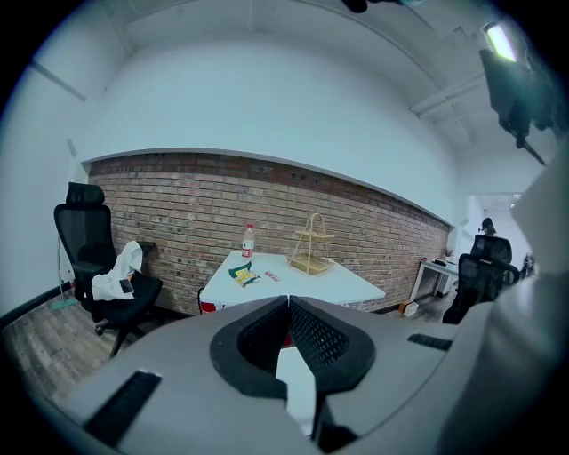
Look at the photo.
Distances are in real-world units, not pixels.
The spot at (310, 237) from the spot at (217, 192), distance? approx. 70 cm
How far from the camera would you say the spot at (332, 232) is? approx. 107 cm
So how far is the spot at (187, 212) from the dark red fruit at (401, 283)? dark red fruit not found
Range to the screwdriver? not in frame
